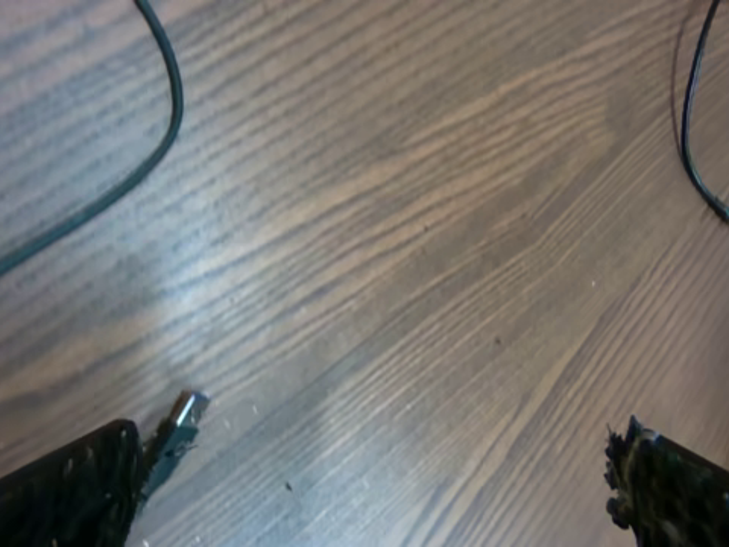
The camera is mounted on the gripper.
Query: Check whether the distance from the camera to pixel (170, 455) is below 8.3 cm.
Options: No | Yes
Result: No
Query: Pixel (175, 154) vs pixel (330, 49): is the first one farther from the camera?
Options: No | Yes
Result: No
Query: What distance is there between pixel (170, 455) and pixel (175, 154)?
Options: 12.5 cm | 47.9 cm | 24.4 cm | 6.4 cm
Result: 12.5 cm
